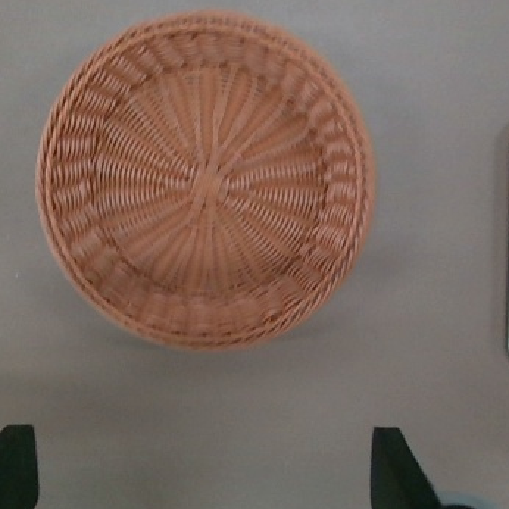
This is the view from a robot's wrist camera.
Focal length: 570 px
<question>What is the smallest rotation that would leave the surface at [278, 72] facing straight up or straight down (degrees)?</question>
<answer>61</answer>
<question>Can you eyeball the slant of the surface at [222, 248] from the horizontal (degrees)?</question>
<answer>2</answer>
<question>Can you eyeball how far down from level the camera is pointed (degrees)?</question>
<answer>78</answer>
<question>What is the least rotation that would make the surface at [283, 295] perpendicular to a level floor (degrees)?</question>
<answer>34</answer>
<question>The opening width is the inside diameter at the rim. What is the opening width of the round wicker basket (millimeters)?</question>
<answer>274</answer>
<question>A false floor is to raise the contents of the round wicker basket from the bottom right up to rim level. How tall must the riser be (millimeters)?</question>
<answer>46</answer>
